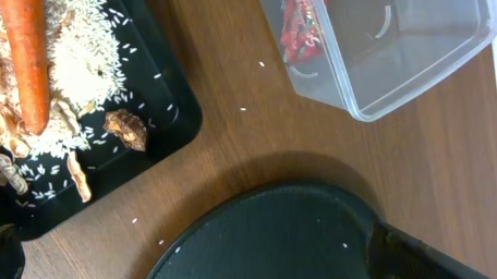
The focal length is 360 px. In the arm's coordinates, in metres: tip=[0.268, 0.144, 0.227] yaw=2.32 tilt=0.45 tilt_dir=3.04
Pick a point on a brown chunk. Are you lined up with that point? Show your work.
Brown chunk: pixel (124, 125)
Spot straight below the gripper: (105, 113)
Gap right in the image ≈ 0.015 m
Gap up in the image ≈ -0.010 m
Image right, in the arm's axes = (cos(yaw), sin(yaw)) = (cos(2.32), sin(2.32)) = (-0.681, 0.732)
Image up, in the arm's axes = (-sin(yaw), cos(yaw)) = (-0.732, -0.681)
Move = gap right × image right + gap up × image up = 0.015 × (-0.681, 0.732) + (-0.010) × (-0.732, -0.681) = (-0.003, 0.018) m
Target = tip + move = (0.268, 0.144) + (-0.003, 0.018) = (0.265, 0.162) m
Length of the move = √((-0.003)² + 0.018²) = 0.018 m
Lined up (within 0.02 m)? 0.018 < 0.02, so yes
